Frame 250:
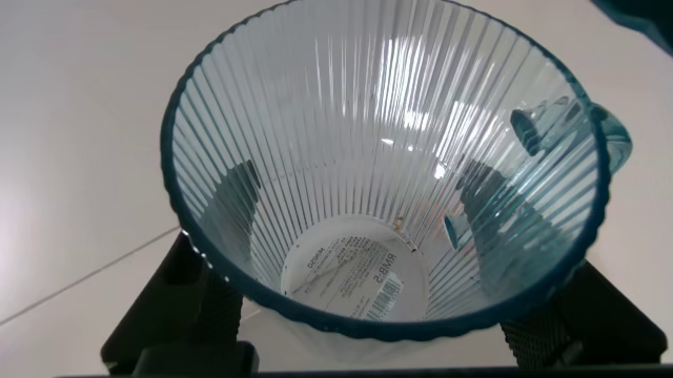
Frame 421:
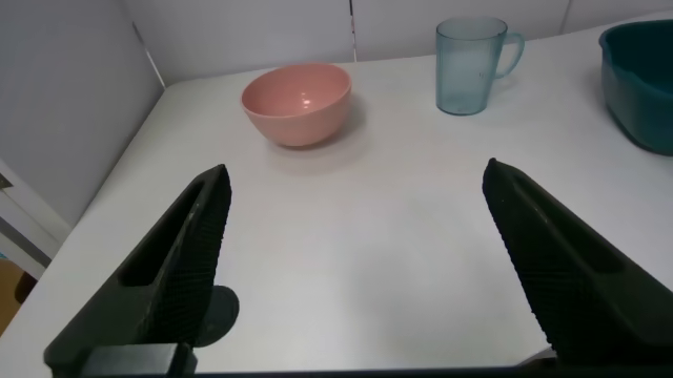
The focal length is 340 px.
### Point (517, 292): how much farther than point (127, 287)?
207 mm

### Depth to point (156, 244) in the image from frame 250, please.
315 mm

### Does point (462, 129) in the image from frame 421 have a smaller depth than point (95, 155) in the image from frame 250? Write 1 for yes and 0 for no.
0

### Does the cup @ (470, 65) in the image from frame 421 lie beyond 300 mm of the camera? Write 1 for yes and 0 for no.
1

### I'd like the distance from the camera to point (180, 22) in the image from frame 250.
333 mm

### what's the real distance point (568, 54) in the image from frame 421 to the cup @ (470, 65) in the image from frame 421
273 mm

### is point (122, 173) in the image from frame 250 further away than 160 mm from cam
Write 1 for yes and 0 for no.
1

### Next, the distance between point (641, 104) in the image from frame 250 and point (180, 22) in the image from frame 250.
417 mm

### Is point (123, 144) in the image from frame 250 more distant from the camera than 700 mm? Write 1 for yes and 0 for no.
0

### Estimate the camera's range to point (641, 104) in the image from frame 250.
273 mm

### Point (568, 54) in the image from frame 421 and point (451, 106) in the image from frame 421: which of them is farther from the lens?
Point (568, 54) in the image from frame 421

